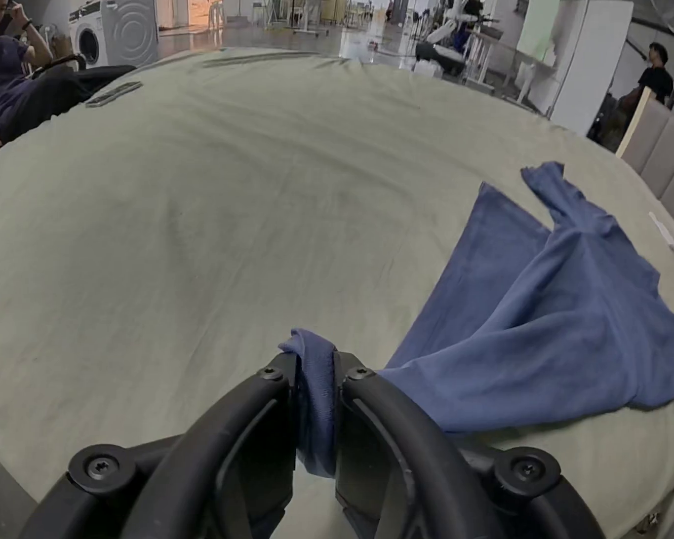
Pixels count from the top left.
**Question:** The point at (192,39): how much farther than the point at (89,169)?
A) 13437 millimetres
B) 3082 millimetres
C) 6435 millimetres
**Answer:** B

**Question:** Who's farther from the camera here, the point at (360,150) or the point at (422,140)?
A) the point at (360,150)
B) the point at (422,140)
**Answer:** B

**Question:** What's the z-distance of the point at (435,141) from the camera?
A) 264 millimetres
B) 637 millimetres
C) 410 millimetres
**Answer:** C

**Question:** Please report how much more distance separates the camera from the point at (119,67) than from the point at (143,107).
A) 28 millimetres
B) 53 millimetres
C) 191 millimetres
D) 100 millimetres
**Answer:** C

